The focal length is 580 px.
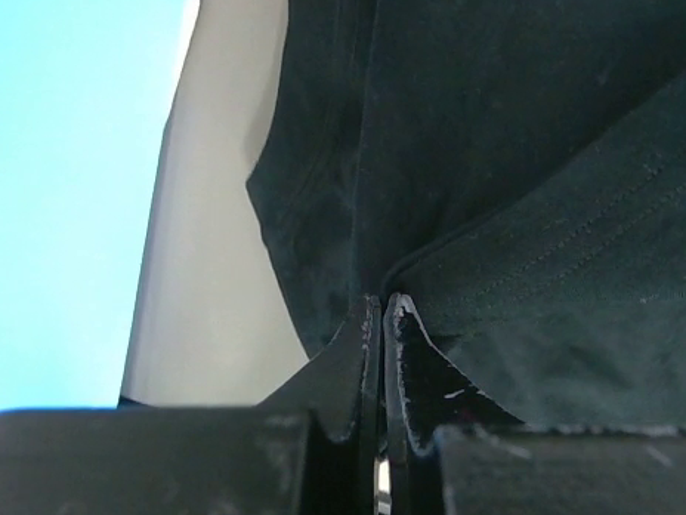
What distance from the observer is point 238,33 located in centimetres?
21.4

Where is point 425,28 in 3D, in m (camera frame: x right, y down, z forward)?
(0.026, -0.071, 0.176)

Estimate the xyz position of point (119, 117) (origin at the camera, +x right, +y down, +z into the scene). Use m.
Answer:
(-0.092, -0.058, 0.241)

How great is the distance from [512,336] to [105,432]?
0.216 meters

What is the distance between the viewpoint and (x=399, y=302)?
0.136m

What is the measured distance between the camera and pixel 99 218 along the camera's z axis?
0.273 meters

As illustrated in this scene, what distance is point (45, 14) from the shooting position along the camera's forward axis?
0.725 feet

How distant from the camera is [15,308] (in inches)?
12.42

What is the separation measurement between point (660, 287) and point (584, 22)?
83 mm

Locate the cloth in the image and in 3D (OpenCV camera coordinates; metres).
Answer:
(609, 99), at (0.082, -0.049, 0.171)

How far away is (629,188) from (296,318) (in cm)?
14.4

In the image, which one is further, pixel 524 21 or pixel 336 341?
pixel 524 21

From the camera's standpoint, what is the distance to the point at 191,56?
22.4 cm

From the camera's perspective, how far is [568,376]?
9.46 inches

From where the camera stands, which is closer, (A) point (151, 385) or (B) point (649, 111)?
(B) point (649, 111)

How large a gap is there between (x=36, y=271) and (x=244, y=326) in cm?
10.8

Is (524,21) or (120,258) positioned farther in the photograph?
(120,258)

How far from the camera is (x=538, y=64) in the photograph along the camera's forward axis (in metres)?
0.173
